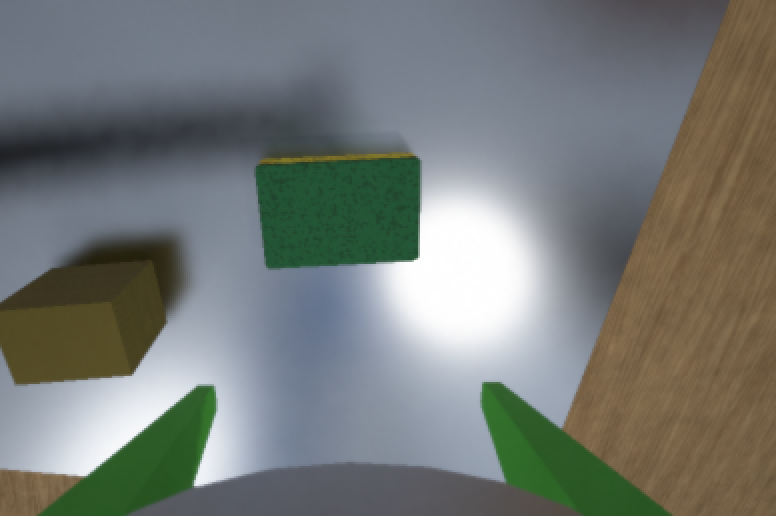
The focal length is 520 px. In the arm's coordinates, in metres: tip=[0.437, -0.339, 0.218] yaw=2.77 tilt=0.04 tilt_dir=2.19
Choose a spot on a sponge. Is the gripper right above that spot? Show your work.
Sponge: pixel (341, 209)
Where the gripper would land: (333, 198)
Gap right in the picture: about 0.005 m
Gap up in the picture: about -0.007 m
Picture right, in the arm's axes = (cos(yaw), sin(yaw)) = (cos(2.77), sin(2.77)) = (-0.932, 0.363)
Picture up, in the arm's axes = (-sin(yaw), cos(yaw)) = (-0.363, -0.932)
Move = gap right * picture right + gap up * picture up = 0.005 * (-0.932, 0.363) + (-0.007) * (-0.363, -0.932) = (-0.002, 0.008) m
Goal = tip + move = (0.437, -0.339) + (-0.002, 0.008) = (0.435, -0.331) m
Distance to move = sqrt((-0.002)^2 + 0.008^2) = 0.008 m
Lined up (within 0.02 m)? 0.008 < 0.02, so yes
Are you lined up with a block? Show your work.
Block: pixel (81, 323)
Where the gripper would land: (333, 198)
Gap right in the picture: about -0.159 m
Gap up in the picture: about -0.063 m
Picture right, in the arm's axes = (cos(yaw), sin(yaw)) = (cos(2.77), sin(2.77)) = (-0.932, 0.363)
Picture up, in the arm's axes = (-sin(yaw), cos(yaw)) = (-0.363, -0.932)
Move = gap right * picture right + gap up * picture up = -0.159 * (-0.932, 0.363) + (-0.063) * (-0.363, -0.932) = (0.171, 0.001) m
Goal = tip + move = (0.437, -0.339) + (0.171, 0.001) = (0.608, -0.338) m
Distance to move = sqrt(0.171^2 + 0.001^2) = 0.171 m
Lined up (within 0.02 m)? 0.171 >= 0.02, so no
